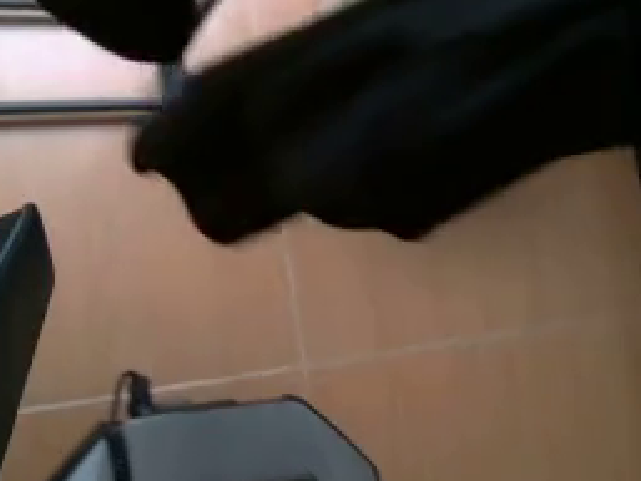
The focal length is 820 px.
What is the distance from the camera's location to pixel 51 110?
123.4 centimetres

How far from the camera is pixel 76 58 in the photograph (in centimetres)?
127.8

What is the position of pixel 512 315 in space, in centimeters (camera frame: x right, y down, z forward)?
(36.8, 14.3, 156.3)

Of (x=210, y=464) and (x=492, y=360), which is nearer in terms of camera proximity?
(x=210, y=464)

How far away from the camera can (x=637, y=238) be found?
1.737 meters

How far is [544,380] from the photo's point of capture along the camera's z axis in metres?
1.569

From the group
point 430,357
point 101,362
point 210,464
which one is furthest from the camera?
point 430,357

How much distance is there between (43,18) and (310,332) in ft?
2.181

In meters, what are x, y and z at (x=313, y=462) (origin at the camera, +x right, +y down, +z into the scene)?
(-0.010, 0.290, 1.053)

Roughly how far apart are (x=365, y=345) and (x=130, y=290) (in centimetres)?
42.1

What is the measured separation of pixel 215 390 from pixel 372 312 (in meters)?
0.319

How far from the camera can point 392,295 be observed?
1.456 metres

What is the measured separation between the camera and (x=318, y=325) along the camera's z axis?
1.382 metres

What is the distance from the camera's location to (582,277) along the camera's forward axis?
5.423 feet

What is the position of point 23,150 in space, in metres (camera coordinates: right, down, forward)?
(-0.451, -0.137, 1.220)

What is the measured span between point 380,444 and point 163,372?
404 mm

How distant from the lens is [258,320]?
52.57 inches

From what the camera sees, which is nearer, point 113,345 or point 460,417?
point 113,345

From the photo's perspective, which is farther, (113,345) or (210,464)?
(113,345)

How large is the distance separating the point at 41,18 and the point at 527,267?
39.04 inches

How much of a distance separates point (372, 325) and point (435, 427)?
8.60 inches

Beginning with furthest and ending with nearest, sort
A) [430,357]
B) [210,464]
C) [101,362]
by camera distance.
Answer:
[430,357] > [101,362] > [210,464]

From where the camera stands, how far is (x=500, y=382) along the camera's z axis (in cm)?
152.2
